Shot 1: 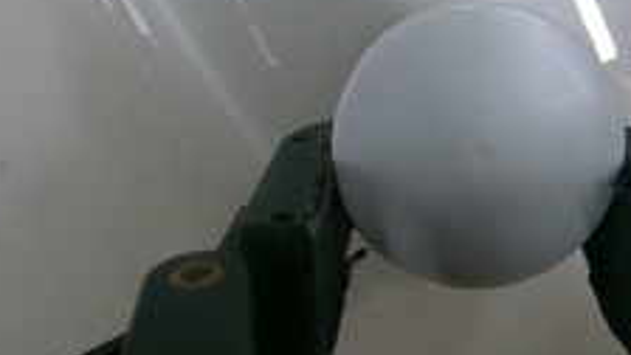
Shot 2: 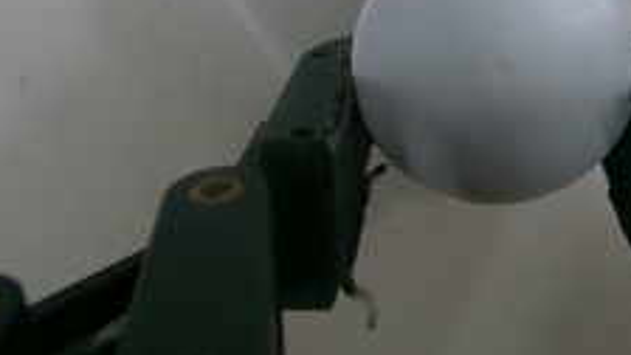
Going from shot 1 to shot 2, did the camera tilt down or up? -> down
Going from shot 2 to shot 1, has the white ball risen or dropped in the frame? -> dropped
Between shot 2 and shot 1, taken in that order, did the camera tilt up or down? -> up
